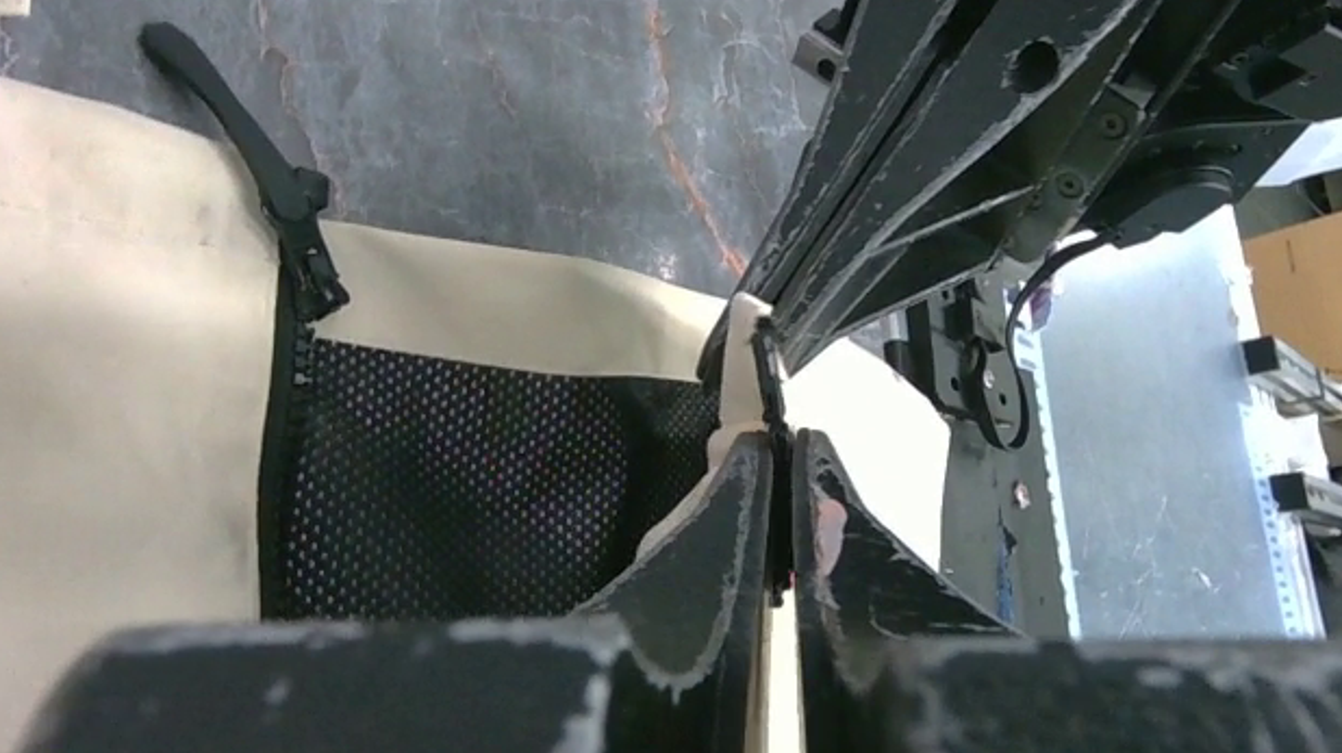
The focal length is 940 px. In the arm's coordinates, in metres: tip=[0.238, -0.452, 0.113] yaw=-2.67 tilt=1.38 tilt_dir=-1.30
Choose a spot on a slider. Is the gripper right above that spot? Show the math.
Slider: pixel (305, 231)
Going straight down, the gripper lands at: (474, 536)
Gap right in the image ≈ -0.051 m
Gap up in the image ≈ 0.054 m
Image right, in the arm's axes = (cos(yaw), sin(yaw)) = (cos(-2.67), sin(-2.67)) = (-0.891, -0.454)
Image up, in the arm's axes = (-sin(yaw), cos(yaw)) = (0.454, -0.891)
Move = gap right × image right + gap up × image up = -0.051 × (-0.891, -0.454) + 0.054 × (0.454, -0.891) = (0.070, -0.025) m
Goal = tip + move = (0.238, -0.452) + (0.070, -0.025) = (0.308, -0.477) m
Distance to move = √(0.070² + (-0.025)²) = 0.074 m
Lined up (within 0.02 m)? 0.074 ≥ 0.02, so no
